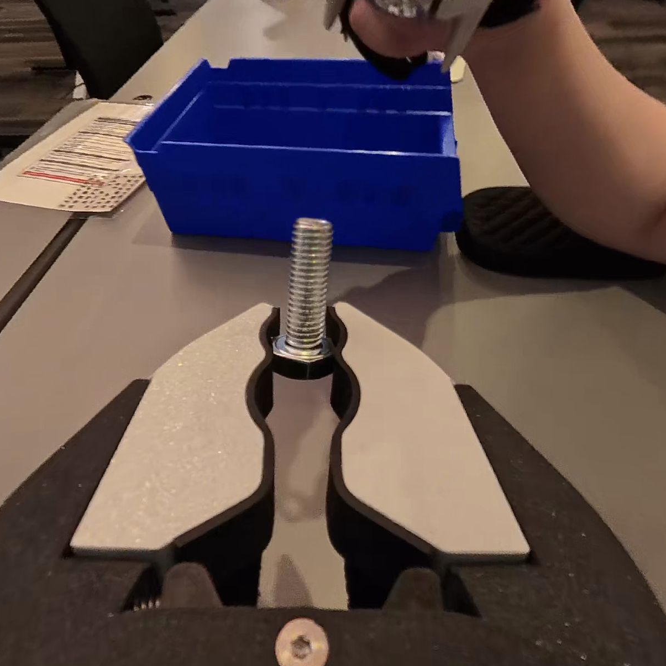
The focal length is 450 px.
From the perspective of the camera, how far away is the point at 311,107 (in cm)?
53.0

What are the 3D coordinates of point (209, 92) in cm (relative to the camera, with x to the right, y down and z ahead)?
(-15.0, -28.6, 52.5)

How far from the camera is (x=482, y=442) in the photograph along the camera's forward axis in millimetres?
83

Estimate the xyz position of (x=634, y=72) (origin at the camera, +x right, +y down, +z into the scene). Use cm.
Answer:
(164.2, -143.1, 257.9)

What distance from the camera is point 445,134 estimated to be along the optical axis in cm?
48.1

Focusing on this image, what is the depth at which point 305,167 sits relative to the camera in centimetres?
37.0

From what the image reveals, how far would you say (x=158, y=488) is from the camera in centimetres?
6.9

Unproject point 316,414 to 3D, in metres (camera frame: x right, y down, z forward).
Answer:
(-0.013, 0.058, 0.311)

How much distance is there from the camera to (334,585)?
0.786 ft

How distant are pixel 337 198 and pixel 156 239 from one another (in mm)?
193

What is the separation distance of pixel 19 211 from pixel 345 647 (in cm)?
58.5

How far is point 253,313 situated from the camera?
0.387ft

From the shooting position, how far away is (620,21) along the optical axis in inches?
125.70

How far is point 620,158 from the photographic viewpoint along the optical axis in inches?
12.91

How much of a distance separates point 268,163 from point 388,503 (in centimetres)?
35.0
